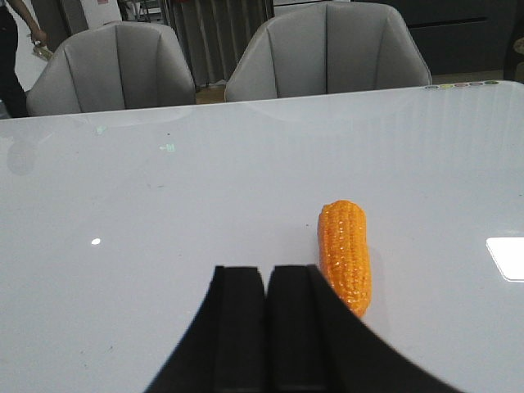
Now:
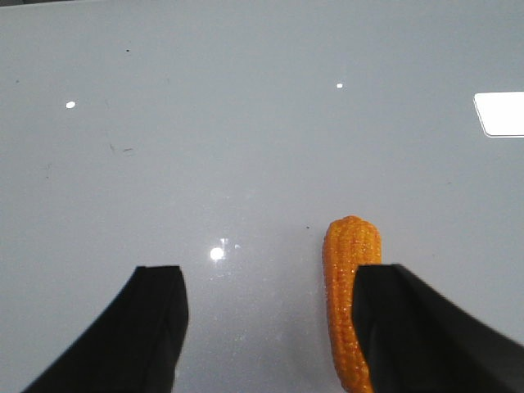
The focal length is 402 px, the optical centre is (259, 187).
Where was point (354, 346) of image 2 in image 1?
[341, 269]
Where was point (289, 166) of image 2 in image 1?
[293, 190]
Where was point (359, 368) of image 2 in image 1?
[343, 283]
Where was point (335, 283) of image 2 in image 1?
[326, 236]
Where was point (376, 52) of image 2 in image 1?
[365, 128]
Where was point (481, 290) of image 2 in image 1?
[455, 258]
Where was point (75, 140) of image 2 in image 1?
[119, 181]
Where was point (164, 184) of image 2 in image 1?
[189, 203]
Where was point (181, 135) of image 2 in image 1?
[205, 176]
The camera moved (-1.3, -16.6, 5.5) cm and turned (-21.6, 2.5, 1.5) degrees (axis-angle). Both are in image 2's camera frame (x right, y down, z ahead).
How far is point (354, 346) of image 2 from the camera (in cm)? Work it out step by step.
Same point in image 1: (341, 269)
Lens distortion: small
Without the rotation = (341, 269) rotated by (21.6, -2.5, -1.5) degrees = (322, 114)
Disparity in y = 114 - 346 = -232 px
Pixels from centre = 114 - 187 = -73 px
Depth = (focal length × move down - pixels from centre × move ahead) / disparity = (402 × (-16.6) - (-73) × 5.5) / (-232) = (-6673.2 - (-401.5)) / (-232) = -6271.7 / (-232) = 27.0 cm
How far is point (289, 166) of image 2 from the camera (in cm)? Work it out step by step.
Same point in image 1: (293, 190)
Lens distortion: small
Without the rotation = (293, 190) rotated by (21.6, -2.5, -1.5) degrees = (275, 31)
Disparity in y = 31 - 166 = -135 px
Pixels from centre = 31 - 187 = -156 px
Depth = (focal length × move down - pixels from centre × move ahead) / disparity = (402 × (-16.6) - (-156) × 5.5) / (-135) = (-6673.2 - (-858)) / (-135) = -5815.2 / (-135) = 43.1 cm
